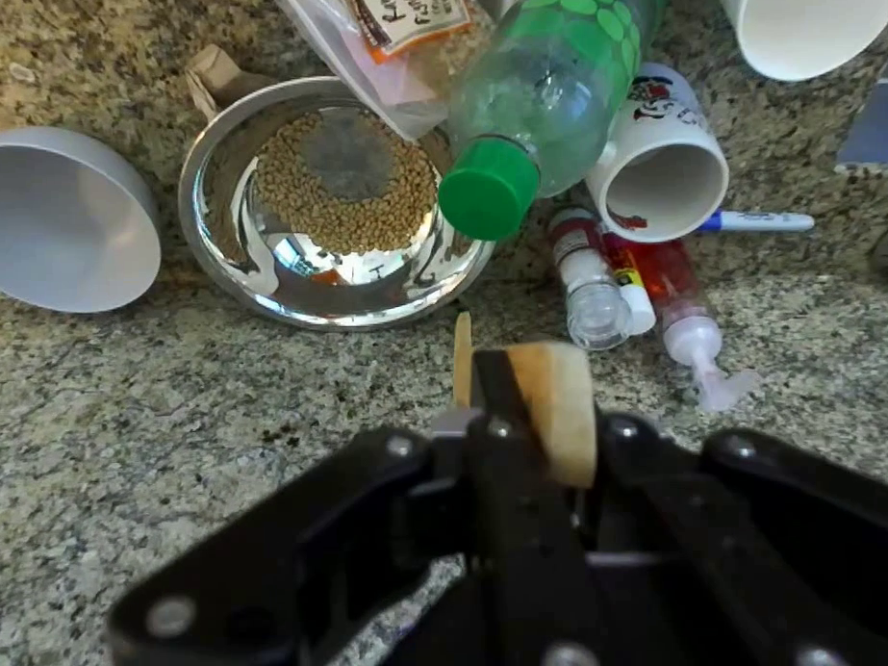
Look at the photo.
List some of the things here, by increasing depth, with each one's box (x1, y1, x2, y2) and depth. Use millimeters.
white mug: [586, 63, 729, 243]; 524 mm
small clear bottle: [548, 208, 632, 350]; 555 mm
small clear bottle: [628, 240, 760, 412]; 564 mm
metal bowl: [179, 77, 493, 329]; 592 mm
blue marker: [698, 211, 815, 232]; 619 mm

